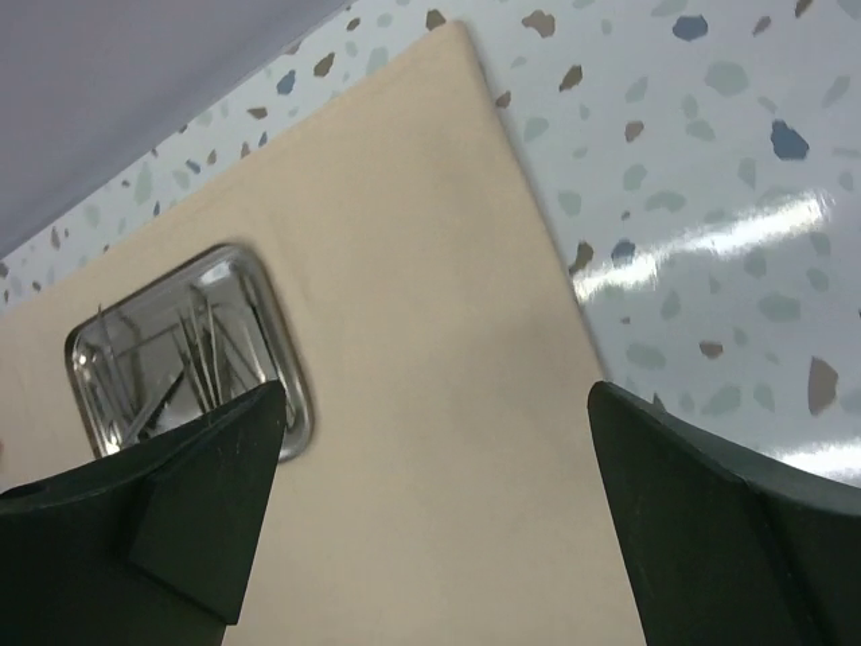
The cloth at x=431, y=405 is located 0.19m from the end effector's fingertips.
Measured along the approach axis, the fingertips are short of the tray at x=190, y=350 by 0.17m.
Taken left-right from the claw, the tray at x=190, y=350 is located 0.20m left.
